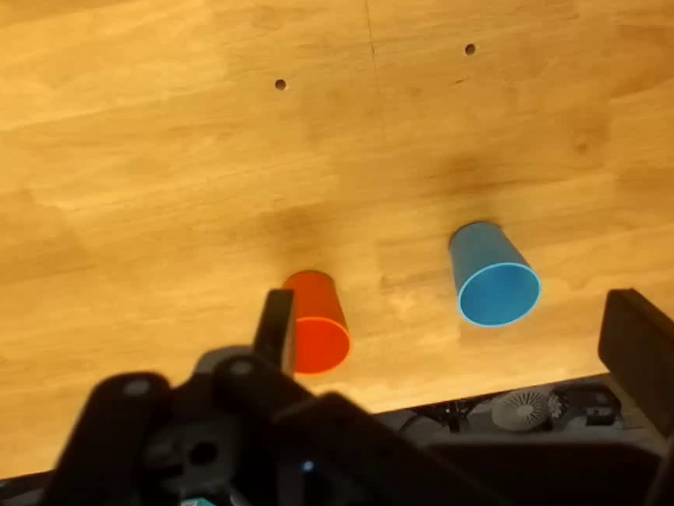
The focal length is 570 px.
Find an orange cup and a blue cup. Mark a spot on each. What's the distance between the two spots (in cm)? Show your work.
Orange cup: at (322, 307), depth ≈ 54.5 cm
Blue cup: at (499, 287), depth ≈ 57.9 cm
Offset across the image ≈ 17.8 cm
Depth offset = 57.9 - 54.5 = 3.4 cm
Total distance = √(offset across the image² + depth offset²) = √(17.8² + 3.4²) = 18.1 cm
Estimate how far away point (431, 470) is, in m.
0.078
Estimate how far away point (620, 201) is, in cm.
57.6
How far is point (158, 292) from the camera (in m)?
0.605
